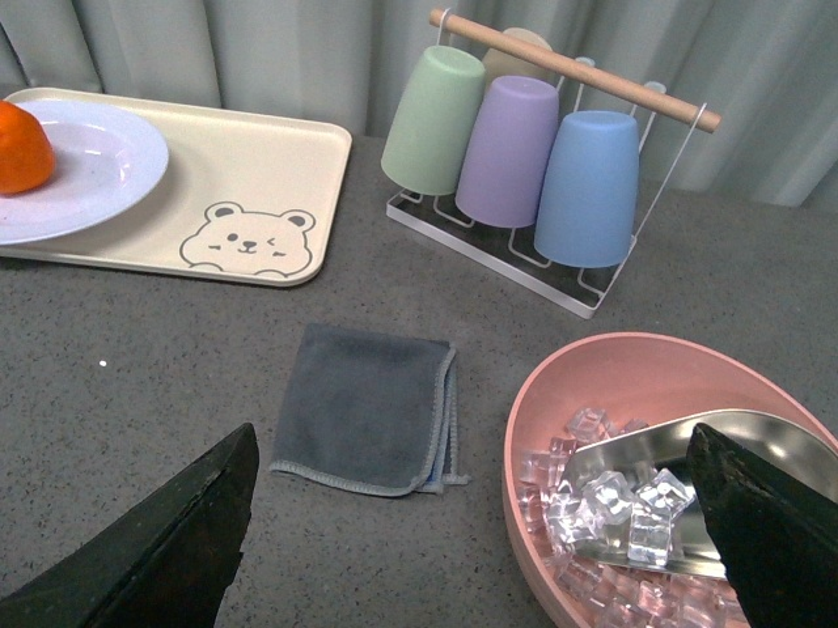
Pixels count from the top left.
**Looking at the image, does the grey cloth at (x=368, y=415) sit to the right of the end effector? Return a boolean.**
False

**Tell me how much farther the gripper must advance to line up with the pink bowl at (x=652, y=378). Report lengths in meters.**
Around 0.203 meters forward.

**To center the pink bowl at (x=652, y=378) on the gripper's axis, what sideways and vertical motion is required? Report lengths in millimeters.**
Aligning the claw with the pink bowl at (x=652, y=378) in the end effector's frame takes 146 millimeters right and 136 millimeters down.

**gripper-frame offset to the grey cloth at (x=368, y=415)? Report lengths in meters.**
The gripper should go 0.045 meters left, 0.172 meters down and 0.209 meters forward.

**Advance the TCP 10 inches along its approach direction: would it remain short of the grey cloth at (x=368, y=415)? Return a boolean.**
False

